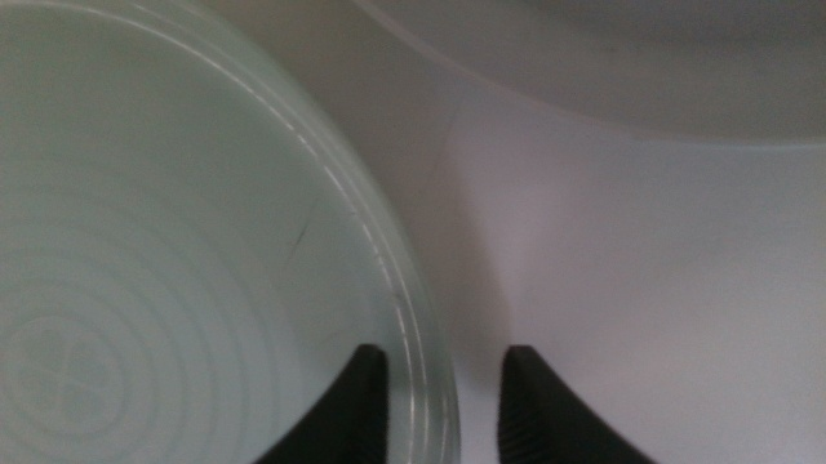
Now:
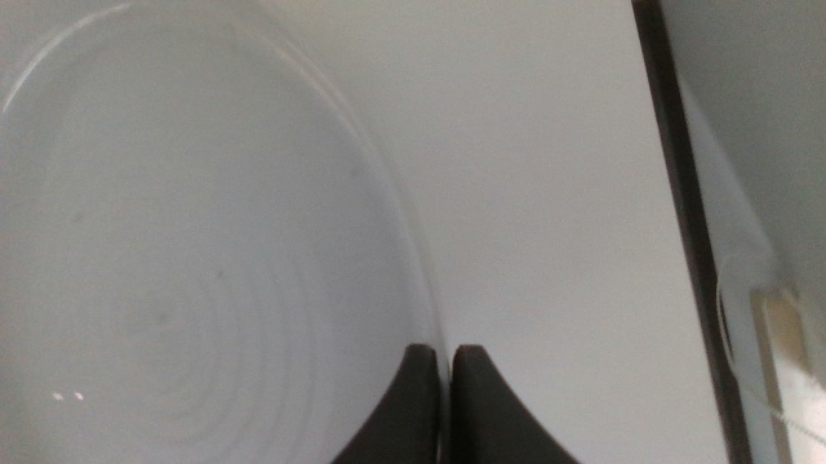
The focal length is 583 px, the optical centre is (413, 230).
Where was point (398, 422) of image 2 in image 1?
on the gripper
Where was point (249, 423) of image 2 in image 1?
out of view
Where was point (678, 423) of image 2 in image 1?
out of view
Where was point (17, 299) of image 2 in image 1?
out of view
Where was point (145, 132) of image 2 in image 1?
out of view
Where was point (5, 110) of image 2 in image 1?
out of view
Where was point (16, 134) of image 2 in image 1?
out of view
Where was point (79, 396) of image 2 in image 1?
out of view
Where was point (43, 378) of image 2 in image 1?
out of view
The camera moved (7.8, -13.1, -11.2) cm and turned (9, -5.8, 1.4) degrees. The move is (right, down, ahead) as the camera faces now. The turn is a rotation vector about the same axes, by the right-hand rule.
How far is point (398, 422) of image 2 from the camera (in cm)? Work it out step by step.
Same point in image 1: it moves with the camera, so can't triangulate
Depth by eye: about 8.5 cm
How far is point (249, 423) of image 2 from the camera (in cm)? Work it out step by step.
Same point in image 1: out of view, so can't triangulate
Depth by eye: about 15.9 cm
